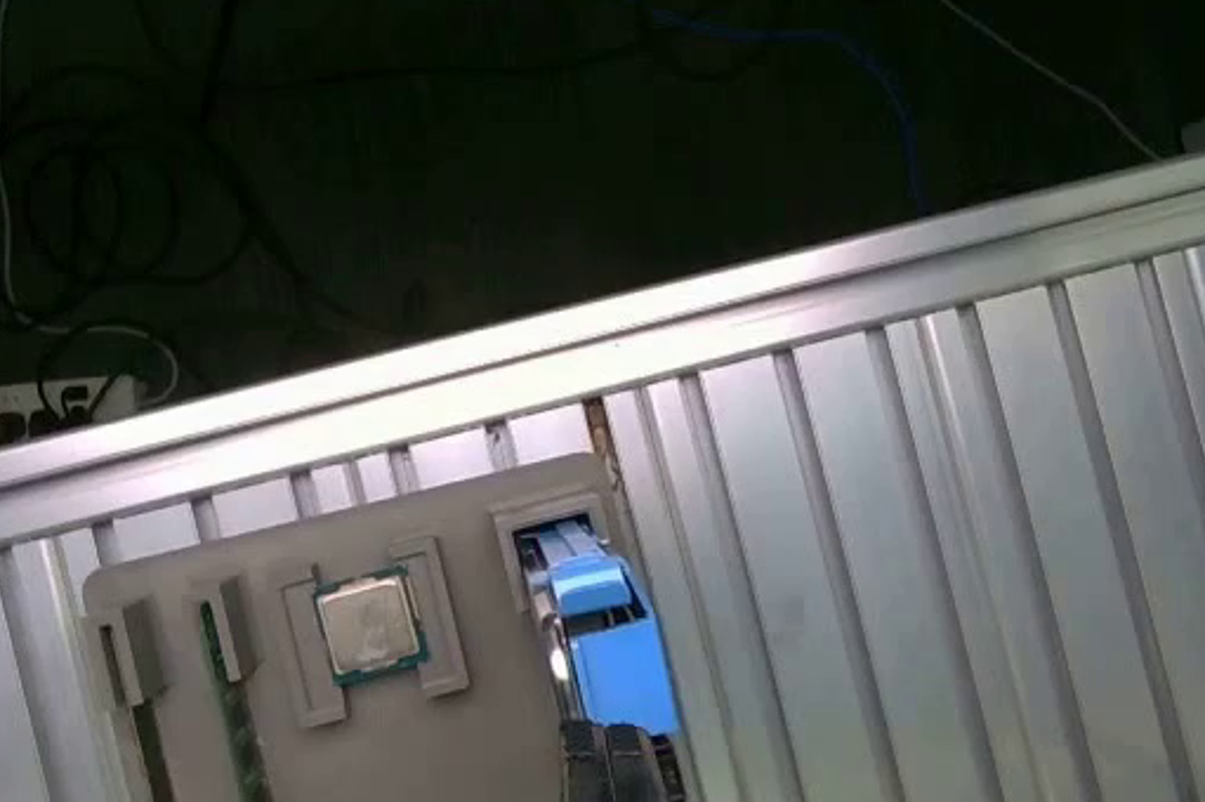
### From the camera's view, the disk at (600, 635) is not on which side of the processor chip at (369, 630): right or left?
left

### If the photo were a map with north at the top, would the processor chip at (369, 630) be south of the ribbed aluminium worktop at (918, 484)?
yes

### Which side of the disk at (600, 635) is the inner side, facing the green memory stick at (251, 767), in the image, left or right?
left

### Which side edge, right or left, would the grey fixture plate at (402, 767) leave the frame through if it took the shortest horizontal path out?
left

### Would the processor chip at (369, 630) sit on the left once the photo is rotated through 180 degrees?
no

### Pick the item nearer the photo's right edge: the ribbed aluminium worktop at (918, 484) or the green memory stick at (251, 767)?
the ribbed aluminium worktop

